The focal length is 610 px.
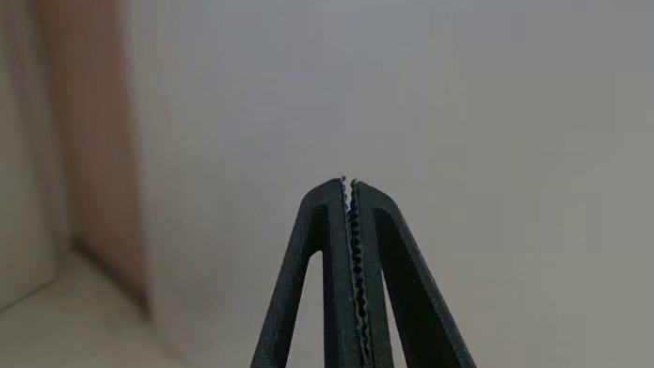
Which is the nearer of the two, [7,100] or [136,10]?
[136,10]

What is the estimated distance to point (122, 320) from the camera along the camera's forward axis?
1.118 m

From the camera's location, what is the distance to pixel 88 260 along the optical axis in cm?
120.5

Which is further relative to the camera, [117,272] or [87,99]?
[117,272]

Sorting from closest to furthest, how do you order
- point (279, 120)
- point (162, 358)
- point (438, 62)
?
point (438, 62)
point (279, 120)
point (162, 358)

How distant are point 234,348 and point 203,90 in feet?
1.393

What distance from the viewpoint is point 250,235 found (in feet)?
2.449

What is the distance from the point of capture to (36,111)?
100.5 cm

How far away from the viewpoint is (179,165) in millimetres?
771

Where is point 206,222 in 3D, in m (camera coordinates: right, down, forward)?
(-0.162, 0.052, 0.797)

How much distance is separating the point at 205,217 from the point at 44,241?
1.691 feet

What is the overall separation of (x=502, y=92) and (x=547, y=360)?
0.817 feet

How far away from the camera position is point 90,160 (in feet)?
3.215

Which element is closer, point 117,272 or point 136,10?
point 136,10

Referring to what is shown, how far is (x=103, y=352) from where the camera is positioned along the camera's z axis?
106.0cm

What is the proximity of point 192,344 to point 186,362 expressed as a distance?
7.8 cm

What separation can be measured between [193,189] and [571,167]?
48.0 cm

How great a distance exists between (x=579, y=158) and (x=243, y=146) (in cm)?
35.6

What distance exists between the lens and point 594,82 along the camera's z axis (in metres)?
0.417

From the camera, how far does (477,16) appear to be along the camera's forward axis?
0.446 m

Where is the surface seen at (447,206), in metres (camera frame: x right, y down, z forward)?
(0.103, 0.021, 0.537)

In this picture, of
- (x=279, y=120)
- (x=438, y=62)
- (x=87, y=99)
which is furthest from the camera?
(x=87, y=99)

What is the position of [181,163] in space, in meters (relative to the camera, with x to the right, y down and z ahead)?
(-0.187, -0.026, 0.768)
